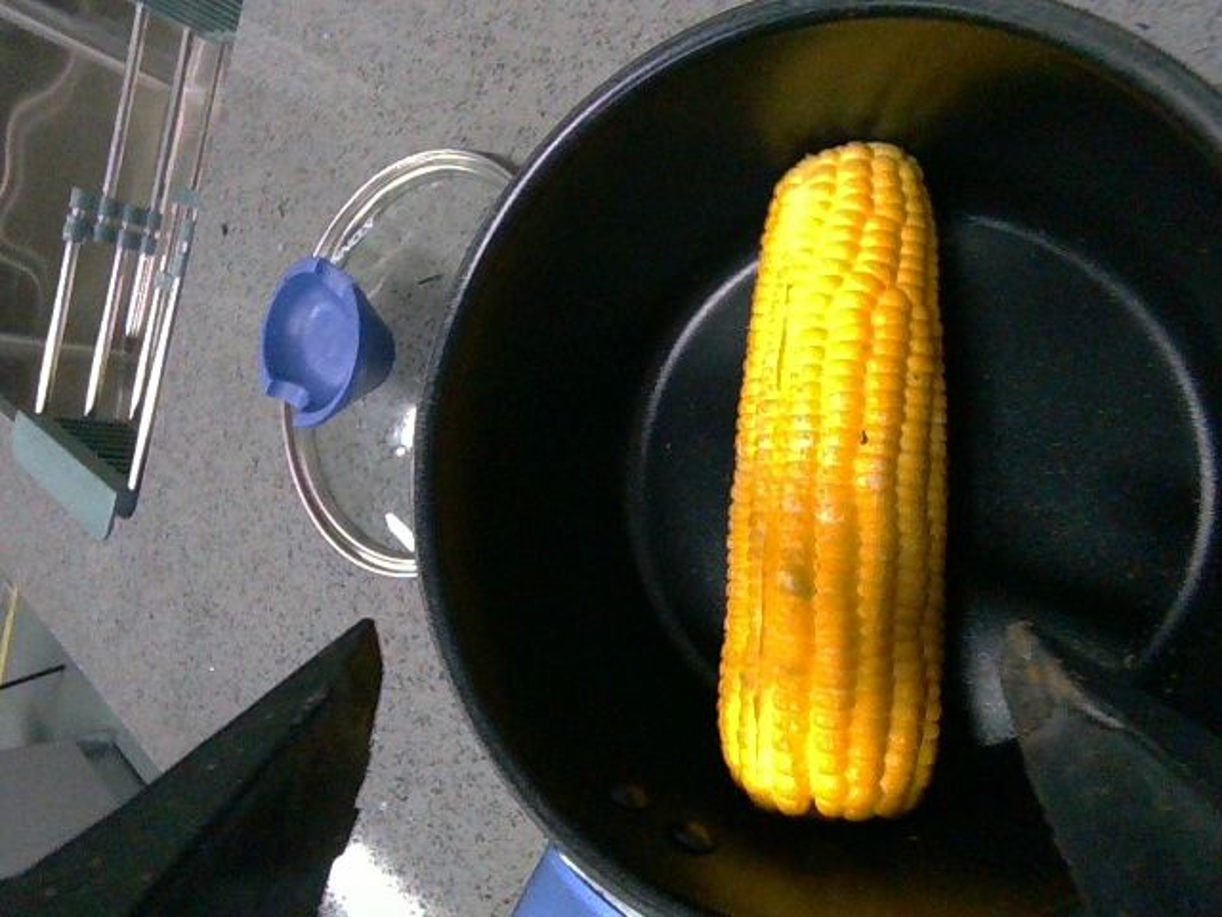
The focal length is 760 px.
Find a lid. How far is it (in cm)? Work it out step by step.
Position in the image: (384, 266)
Endpoints: (321, 530), (409, 158)
Span in pixels = √((409 − 321)² + (530 − 158)²) = 382 px
Real span ≈ 16.0 cm
Depth = focal length × real span ÷ span in pixels = 760 × 16.0 ÷ 382 = 31.8 cm
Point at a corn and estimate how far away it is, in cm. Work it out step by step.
Position in the image: (829, 705)
Endpoints: (825, 813), (853, 144)
Span in pixels = √((853 − 825)² + (813 − 144)²) = 670 px
Real span ≈ 14.9 cm
Depth = focal length × real span ÷ span in pixels = 760 × 14.9 ÷ 670 = 16.9 cm
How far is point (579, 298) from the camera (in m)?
0.207
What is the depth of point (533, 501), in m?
0.217
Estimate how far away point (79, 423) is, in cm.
51.3
